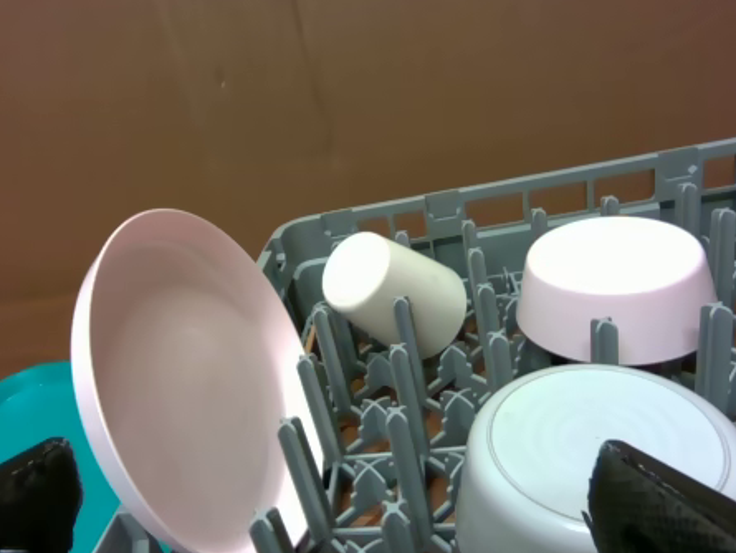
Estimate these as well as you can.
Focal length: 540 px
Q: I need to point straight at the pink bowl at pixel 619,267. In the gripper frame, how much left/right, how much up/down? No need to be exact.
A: 161 mm right, 53 mm down
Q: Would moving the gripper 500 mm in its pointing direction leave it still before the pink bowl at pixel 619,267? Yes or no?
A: no
